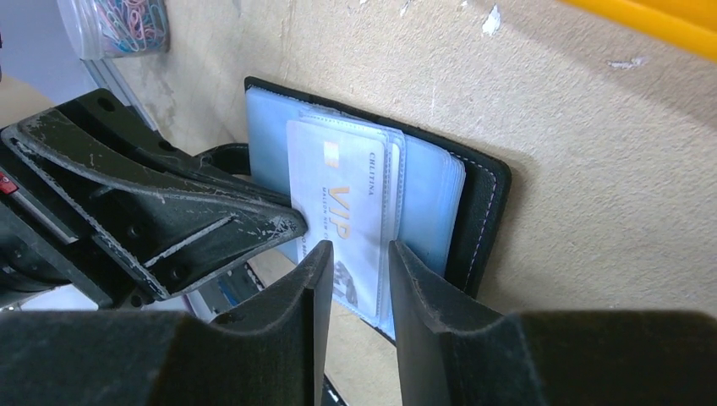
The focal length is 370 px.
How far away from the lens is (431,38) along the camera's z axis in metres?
0.119

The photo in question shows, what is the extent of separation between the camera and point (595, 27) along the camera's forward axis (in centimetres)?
8.7

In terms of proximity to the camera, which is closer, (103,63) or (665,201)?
(665,201)

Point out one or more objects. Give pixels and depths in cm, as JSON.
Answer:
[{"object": "pale card", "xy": [338, 211], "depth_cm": 16.6}]

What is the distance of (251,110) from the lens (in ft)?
0.644

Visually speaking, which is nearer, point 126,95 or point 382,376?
point 382,376

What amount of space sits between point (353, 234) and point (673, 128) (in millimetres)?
115

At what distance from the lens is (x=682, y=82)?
79 mm

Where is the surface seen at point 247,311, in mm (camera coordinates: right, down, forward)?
(-25, 22, 78)

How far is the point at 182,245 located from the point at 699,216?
0.195 meters

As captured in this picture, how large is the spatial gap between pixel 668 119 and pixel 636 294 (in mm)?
46

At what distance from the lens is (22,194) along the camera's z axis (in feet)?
0.487

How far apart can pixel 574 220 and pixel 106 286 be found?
19.9cm

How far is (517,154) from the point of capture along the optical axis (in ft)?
0.360

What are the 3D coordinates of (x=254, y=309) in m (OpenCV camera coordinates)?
(-0.024, 0.022, 0.079)

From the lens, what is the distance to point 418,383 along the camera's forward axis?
7.5 cm

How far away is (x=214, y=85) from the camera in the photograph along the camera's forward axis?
24.4cm

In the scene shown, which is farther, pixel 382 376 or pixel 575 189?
pixel 382 376
